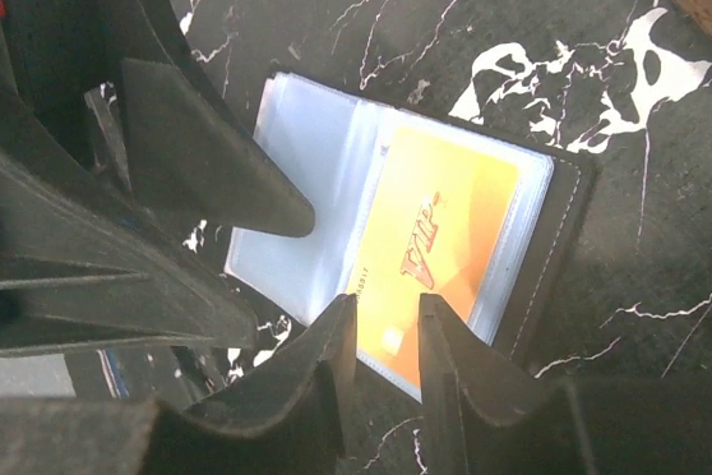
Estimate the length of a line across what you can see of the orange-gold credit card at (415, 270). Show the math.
Physical span ≈ 8.6 cm
Opposite edges: (381, 365), (460, 146)
Apparent span = √((460 - 381)² + (365 - 146)²) = 233 px
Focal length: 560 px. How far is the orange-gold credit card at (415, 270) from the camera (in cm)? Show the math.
Depth = focal length · physical span / apparent span = 560 · 8.6 / 233 = 20.7 cm
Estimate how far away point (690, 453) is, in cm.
3.1
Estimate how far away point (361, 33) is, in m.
0.226
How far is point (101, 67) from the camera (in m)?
0.193
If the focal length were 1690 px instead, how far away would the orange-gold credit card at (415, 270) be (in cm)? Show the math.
Depth = focal length · physical span / apparent span = 1690 · 8.6 / 233 = 62.4 cm
